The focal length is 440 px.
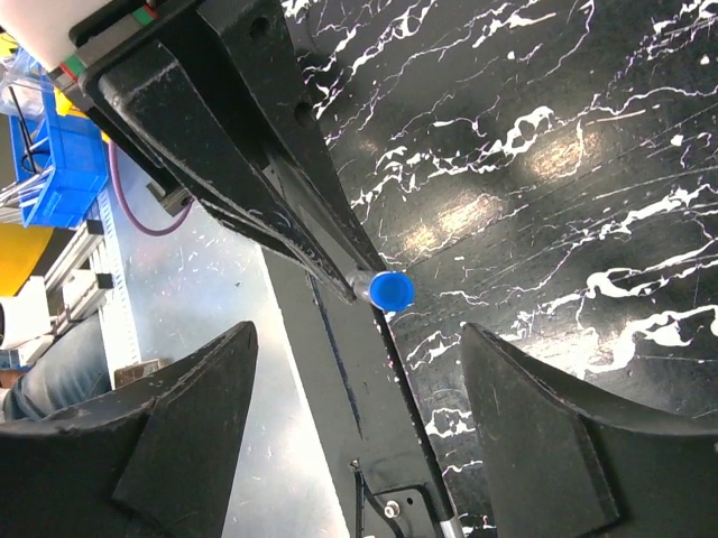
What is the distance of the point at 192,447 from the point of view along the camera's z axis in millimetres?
90

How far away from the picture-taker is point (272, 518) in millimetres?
503

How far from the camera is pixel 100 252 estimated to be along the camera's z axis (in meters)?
0.80

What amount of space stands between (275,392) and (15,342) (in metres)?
0.68

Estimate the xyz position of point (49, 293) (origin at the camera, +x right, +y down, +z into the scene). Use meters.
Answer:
(-0.661, 0.041, 0.917)

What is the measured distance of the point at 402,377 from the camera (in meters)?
0.40

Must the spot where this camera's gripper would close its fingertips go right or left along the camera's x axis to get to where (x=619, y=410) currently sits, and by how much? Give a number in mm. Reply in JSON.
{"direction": "right", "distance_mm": 45}

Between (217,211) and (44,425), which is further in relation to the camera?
(217,211)

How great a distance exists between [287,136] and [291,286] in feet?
1.11

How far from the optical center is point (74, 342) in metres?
0.83

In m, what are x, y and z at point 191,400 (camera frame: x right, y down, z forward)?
(-0.035, 0.026, 0.090)

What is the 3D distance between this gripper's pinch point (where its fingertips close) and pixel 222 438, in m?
0.06

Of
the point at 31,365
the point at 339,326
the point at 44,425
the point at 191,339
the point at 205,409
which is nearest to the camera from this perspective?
the point at 44,425

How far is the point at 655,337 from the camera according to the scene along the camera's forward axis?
0.28m

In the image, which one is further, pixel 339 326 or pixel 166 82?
pixel 339 326

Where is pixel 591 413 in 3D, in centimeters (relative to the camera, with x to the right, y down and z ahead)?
(3.7, 2.3, 7.1)

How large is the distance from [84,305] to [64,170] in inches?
9.39

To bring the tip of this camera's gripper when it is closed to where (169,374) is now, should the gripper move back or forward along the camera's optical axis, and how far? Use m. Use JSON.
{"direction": "back", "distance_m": 0.052}

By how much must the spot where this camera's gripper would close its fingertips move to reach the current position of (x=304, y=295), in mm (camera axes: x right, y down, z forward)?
(-61, 4, 322)

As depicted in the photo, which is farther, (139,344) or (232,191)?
(139,344)

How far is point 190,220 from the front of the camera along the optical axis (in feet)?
2.01

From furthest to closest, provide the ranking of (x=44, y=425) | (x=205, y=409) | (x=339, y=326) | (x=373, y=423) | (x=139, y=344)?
(x=139, y=344) → (x=339, y=326) → (x=373, y=423) → (x=205, y=409) → (x=44, y=425)

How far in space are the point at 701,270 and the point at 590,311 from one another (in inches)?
2.68

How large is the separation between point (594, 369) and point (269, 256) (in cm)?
34.8

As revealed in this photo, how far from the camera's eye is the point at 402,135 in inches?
15.81

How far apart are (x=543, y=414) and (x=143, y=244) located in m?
0.73

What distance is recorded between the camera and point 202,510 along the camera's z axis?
0.10 metres
